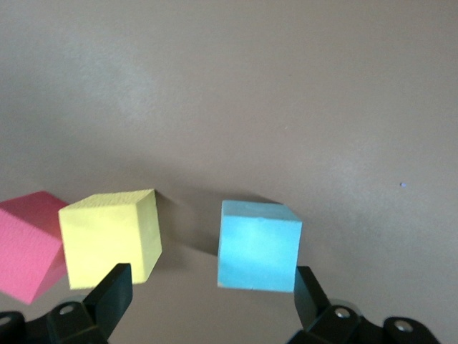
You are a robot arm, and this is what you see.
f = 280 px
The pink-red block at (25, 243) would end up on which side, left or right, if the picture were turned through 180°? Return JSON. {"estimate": "right"}
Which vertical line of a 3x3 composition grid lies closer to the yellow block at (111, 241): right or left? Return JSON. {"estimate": "left"}
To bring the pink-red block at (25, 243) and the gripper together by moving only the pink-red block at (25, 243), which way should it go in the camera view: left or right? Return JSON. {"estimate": "right"}
